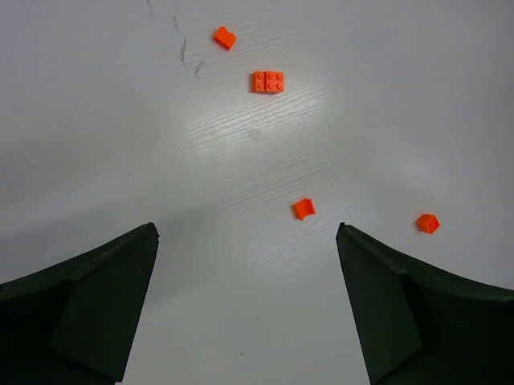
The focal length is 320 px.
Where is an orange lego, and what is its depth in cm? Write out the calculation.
Location: (427, 222)
Edge pixels: (421, 216), (436, 230)
Size in the image = √((436 − 421)² + (230 − 216)²) = 21 px
Physical size ≈ 2.3 cm
Distance = focal length × physical size ÷ size in the image = 320 × 2.3 ÷ 21 = 35.0 cm
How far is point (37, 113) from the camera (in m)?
0.22
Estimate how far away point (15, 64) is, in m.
0.21
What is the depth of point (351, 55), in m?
0.30
